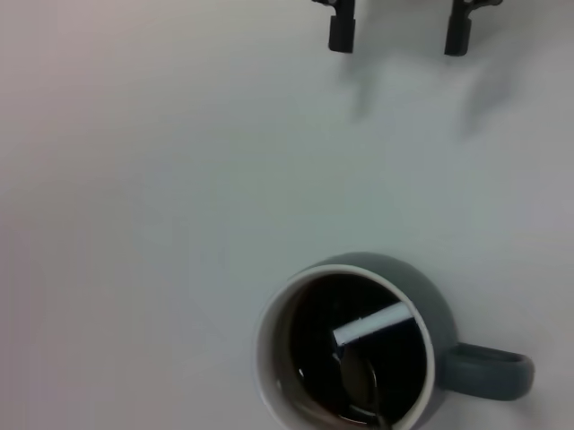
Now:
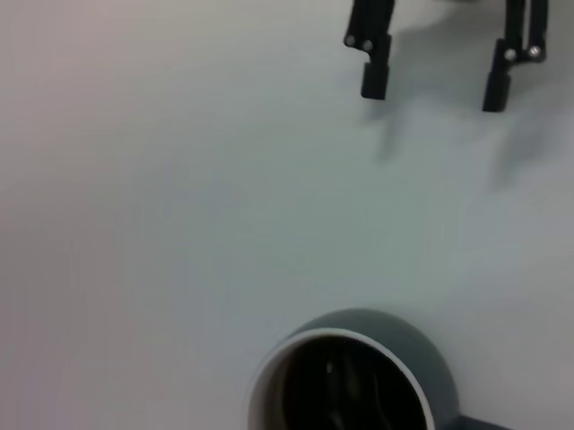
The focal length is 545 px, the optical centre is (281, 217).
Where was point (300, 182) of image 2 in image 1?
[280, 146]
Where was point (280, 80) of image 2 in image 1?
[253, 49]
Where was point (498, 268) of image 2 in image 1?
[473, 209]
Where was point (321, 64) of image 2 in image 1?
[291, 30]
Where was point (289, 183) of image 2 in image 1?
[269, 148]
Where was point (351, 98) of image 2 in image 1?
[322, 61]
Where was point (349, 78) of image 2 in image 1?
[319, 41]
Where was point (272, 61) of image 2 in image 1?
[244, 31]
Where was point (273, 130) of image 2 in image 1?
[251, 98]
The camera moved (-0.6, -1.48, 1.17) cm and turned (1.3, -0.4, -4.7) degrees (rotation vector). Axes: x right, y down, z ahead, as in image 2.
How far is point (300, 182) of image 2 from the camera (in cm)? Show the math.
Same point in image 1: (280, 146)
Lens distortion: small
Corrected for the turn = (280, 146) rotated by (-1.3, 0.4, 4.7) degrees = (289, 159)
Disparity in y = 159 - 182 = -23 px
Pixels from centre = 159 - 217 = -58 px
Depth = (focal length * move down - pixels from centre * move ahead) / disparity = (545 * (-1.48) - (-58) * 1.17) / (-23) = (-806.6 - (-67.86)) / (-23) = -738.74 / (-23) = 32.1 cm
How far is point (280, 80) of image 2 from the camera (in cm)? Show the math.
Same point in image 1: (253, 49)
Lens distortion: small
Corrected for the turn = (253, 49) rotated by (-1.3, 0.4, 4.7) degrees = (270, 61)
Disparity in y = 61 - 80 = -19 px
Pixels from centre = 61 - 217 = -156 px
Depth = (focal length * move down - pixels from centre * move ahead) / disparity = (545 * (-1.48) - (-156) * 1.17) / (-19) = (-806.6 - (-182.52)) / (-19) = -624.08 / (-19) = 32.8 cm
